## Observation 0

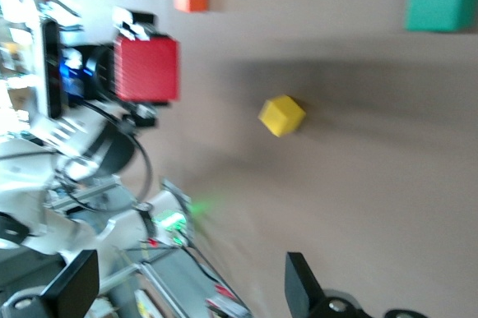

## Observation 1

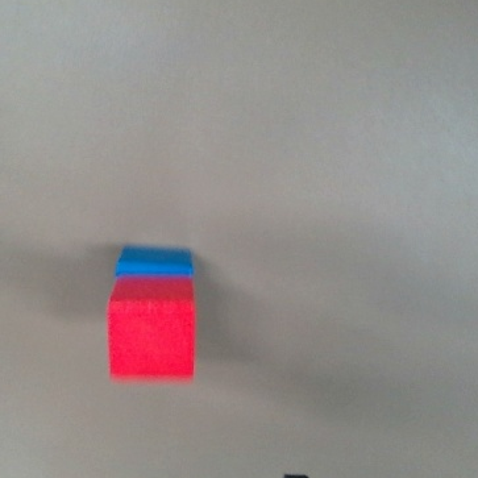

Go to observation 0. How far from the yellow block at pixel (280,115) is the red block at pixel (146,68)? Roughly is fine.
approx. 35 centimeters
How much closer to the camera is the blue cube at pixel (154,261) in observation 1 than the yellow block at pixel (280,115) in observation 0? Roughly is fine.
23 centimeters
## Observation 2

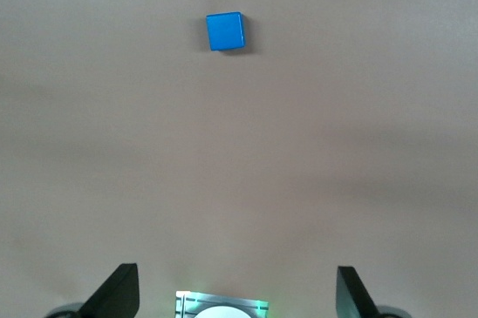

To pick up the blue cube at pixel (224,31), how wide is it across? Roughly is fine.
approx. 5 centimeters
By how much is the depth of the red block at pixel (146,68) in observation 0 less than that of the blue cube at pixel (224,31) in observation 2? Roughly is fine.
22 centimeters
